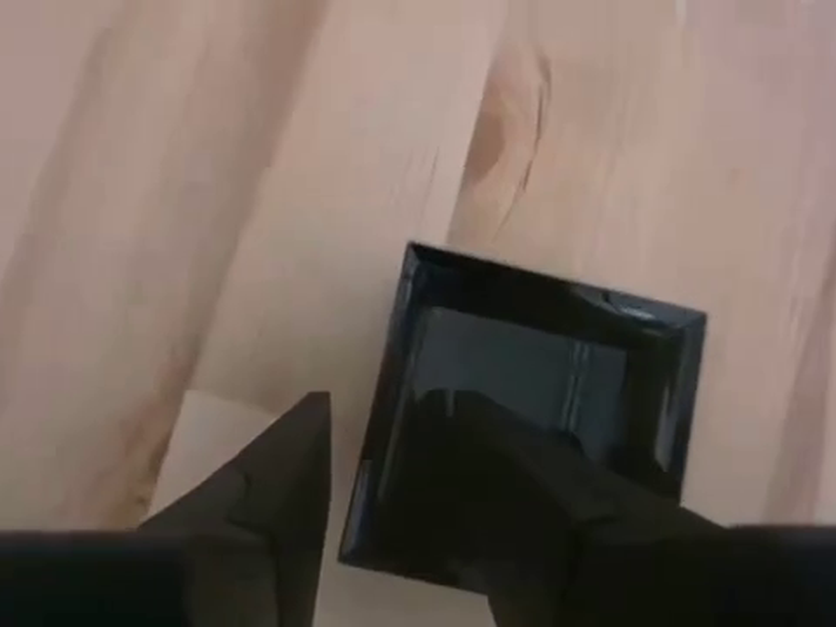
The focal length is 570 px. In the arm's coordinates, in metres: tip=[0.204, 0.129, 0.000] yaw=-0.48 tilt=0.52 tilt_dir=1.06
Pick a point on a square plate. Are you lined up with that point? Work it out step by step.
Square plate: at (540, 410)
Going straight down, the gripper lands at: (398, 413)
Error right in the picture ≈ 0.028 m
Error up in the picture ≈ 0.001 m
Picture right, in the arm's axes = (cos(yaw), sin(yaw)) = (cos(-0.48), sin(-0.48)) = (0.887, -0.462)
Picture up, in the arm's axes = (-sin(yaw), cos(yaw)) = (0.462, 0.887)
Move = error right · picture right + error up · picture up = 0.028 · (0.887, -0.462) + 0.001 · (0.462, 0.887) = (0.025, -0.012) m
Target = tip + move = (0.204, 0.129) + (0.025, -0.012) = (0.229, 0.117) m
Length of the move = √(0.025² + (-0.012)²) = 0.028 m
Lined up (within 0.02 m)? 0.028 ≥ 0.02, so no
